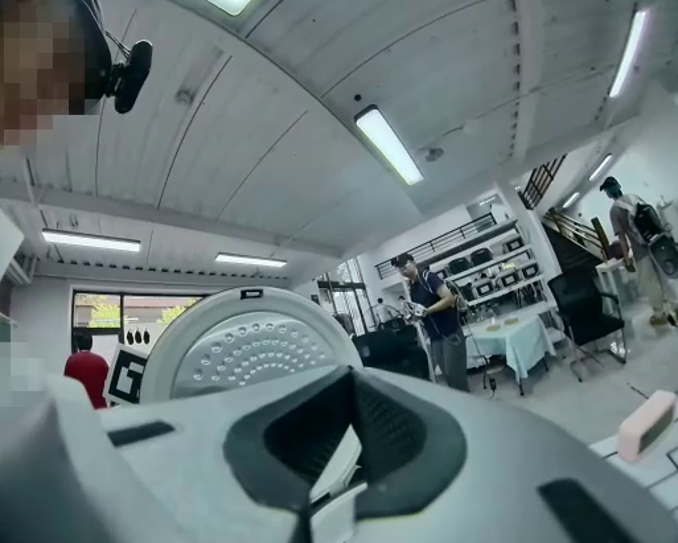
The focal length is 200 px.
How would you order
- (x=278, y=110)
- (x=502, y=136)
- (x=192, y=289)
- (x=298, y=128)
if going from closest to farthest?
1. (x=278, y=110)
2. (x=298, y=128)
3. (x=502, y=136)
4. (x=192, y=289)

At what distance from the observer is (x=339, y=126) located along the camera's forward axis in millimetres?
1390

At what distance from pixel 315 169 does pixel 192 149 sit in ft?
3.99

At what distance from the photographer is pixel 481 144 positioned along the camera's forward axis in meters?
2.01

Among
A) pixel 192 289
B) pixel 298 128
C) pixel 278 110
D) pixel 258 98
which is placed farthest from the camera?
pixel 192 289

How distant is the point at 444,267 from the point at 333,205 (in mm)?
1853

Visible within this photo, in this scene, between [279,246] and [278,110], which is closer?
[278,110]

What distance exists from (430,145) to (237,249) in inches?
125.68

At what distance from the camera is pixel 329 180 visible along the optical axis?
2240 millimetres

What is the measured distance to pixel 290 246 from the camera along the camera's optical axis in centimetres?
325.4

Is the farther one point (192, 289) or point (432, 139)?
point (192, 289)

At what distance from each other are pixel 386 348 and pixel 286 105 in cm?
184.6

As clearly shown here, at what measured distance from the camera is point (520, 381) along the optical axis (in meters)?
1.29

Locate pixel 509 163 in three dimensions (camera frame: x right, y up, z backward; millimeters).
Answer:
(2744, 1785, -2359)

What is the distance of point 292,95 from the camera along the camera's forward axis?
108.2 centimetres

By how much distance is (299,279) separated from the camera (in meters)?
4.72

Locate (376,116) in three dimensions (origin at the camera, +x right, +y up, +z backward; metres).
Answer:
(0.250, 1.117, -1.210)

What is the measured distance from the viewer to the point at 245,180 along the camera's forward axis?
1.91 m

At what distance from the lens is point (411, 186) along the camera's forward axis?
268.4cm

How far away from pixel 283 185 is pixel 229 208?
2.417ft

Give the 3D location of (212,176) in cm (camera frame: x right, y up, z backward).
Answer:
(-127.5, 94.1, -171.9)

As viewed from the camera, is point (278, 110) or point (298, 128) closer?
point (278, 110)

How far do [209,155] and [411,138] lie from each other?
2019 mm
